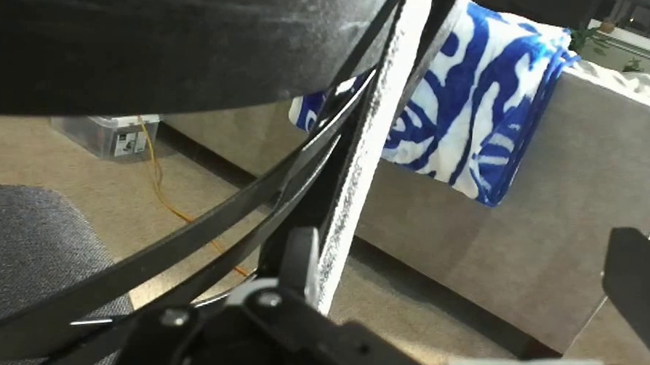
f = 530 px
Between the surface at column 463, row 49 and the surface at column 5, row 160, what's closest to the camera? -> surface at column 463, row 49
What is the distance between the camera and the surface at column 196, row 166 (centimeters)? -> 188.2
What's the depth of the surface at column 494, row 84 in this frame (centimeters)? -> 112.5
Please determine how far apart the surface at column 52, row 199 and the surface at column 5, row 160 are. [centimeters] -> 109.3
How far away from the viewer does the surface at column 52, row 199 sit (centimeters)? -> 67.4
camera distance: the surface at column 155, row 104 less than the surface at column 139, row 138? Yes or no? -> Yes
